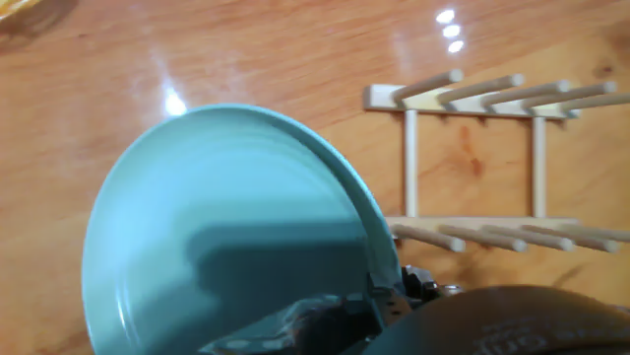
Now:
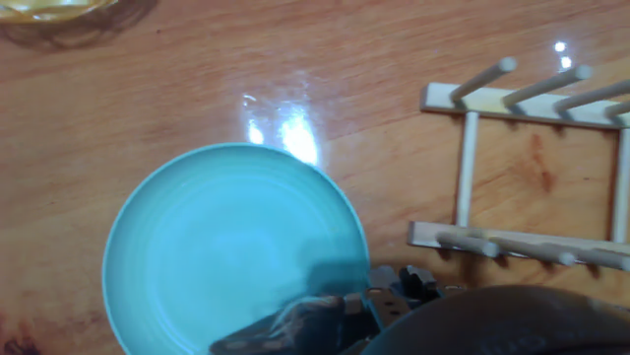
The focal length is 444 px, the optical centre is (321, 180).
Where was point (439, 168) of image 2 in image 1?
[384, 163]
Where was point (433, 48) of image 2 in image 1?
[372, 48]
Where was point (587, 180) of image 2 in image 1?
[510, 164]
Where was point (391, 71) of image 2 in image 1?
[334, 72]
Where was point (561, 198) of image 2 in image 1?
[490, 182]
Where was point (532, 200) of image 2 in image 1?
[465, 186]
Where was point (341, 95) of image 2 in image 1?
[287, 97]
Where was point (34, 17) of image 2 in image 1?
out of view
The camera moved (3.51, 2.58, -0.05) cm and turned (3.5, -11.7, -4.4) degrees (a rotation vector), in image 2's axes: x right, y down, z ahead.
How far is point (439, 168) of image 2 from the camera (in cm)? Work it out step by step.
Match in image 1: (384, 163)
Lens distortion: small
With the camera's turn undone = (384, 163) rotated by (-3.5, 11.7, 4.4) degrees = (481, 199)
Disparity in x = 481 - 439 = 42 px
Pixels from centre = 481 - 321 = 160 px
Depth = (focal length * move right - pixels from centre * move ahead) / disparity = (444 * 3.51 - 160 * (-0.05)) / 42 = (1558.44 - (-8)) / 42 = 1566.44 / 42 = 37.3 cm
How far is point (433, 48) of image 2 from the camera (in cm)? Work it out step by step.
Match in image 1: (372, 48)
Lens distortion: small
With the camera's turn undone = (372, 48) rotated by (-3.5, 11.7, 4.4) degrees = (475, 79)
Disparity in x = 475 - 433 = 42 px
Pixels from centre = 475 - 321 = 154 px
Depth = (focal length * move right - pixels from centre * move ahead) / disparity = (444 * 3.51 - 154 * (-0.05)) / 42 = (1558.44 - (-7.7)) / 42 = 1566.14 / 42 = 37.3 cm
